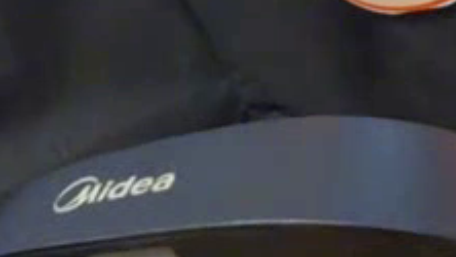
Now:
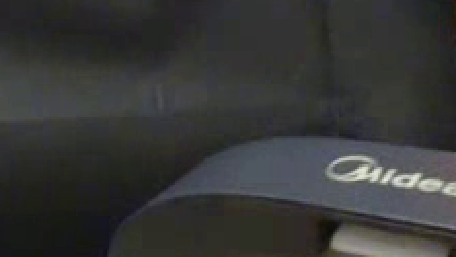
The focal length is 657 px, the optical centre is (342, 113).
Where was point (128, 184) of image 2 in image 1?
hidden
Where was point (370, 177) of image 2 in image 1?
[90, 198]
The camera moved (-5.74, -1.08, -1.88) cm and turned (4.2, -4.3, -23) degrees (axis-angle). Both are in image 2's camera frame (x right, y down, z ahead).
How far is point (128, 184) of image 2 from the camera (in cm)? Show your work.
Same point in image 1: hidden, so can't triangulate
Depth ~ 84.9 cm
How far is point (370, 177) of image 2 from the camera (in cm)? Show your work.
Same point in image 1: (90, 198)
Lens distortion: too large to triangulate
Depth ~ 15.9 cm
